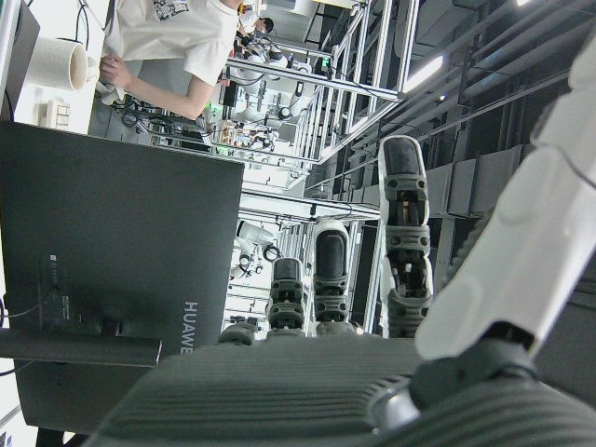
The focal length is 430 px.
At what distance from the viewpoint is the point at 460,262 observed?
0.083 meters

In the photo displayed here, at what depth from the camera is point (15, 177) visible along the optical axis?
0.570 m

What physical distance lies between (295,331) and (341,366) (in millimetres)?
102

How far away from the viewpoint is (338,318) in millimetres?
214

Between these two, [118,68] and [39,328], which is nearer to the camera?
[39,328]

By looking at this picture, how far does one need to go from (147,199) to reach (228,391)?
1.770 feet

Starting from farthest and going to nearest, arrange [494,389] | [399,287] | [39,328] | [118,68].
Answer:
[118,68] → [39,328] → [399,287] → [494,389]

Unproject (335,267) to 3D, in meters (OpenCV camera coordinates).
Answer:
(0.018, 0.021, 0.218)

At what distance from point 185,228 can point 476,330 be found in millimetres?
555

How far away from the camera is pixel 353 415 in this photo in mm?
74

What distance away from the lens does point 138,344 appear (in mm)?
595

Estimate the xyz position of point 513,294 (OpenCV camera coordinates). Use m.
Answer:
(0.035, 0.011, 0.071)

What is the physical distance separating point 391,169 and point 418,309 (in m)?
0.058

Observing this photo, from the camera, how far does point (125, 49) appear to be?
151.7cm

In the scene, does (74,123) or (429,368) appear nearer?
(429,368)

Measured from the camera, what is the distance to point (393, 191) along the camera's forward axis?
0.589ft

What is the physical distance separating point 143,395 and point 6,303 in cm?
69.7

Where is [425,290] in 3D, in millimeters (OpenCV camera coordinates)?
(50, 25, 172)

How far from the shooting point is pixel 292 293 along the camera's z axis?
213mm

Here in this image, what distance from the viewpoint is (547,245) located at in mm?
71

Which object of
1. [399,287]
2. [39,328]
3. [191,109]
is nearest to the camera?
[399,287]

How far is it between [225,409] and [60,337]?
0.600 m

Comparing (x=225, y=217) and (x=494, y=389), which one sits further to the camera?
(x=225, y=217)
